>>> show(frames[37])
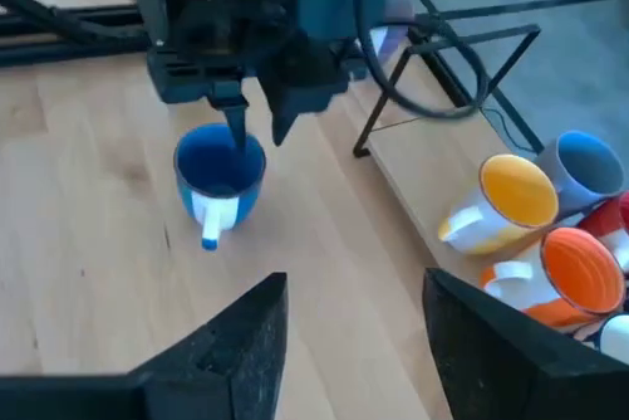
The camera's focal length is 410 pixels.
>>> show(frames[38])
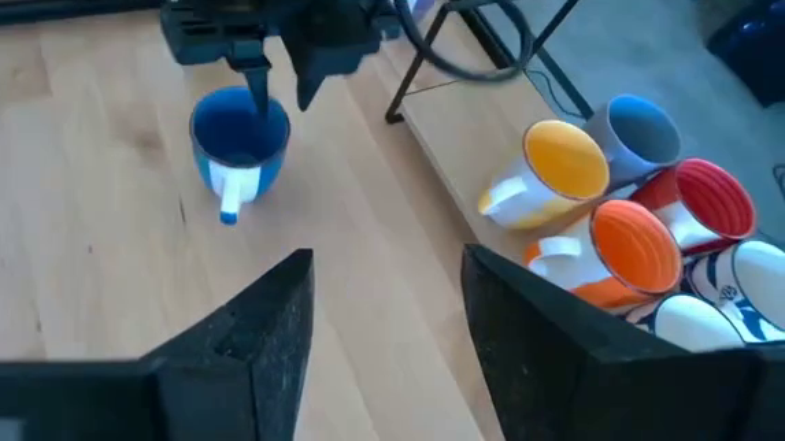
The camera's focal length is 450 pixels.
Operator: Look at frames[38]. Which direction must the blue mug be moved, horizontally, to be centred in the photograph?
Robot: Right
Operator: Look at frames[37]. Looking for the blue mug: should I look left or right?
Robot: Left
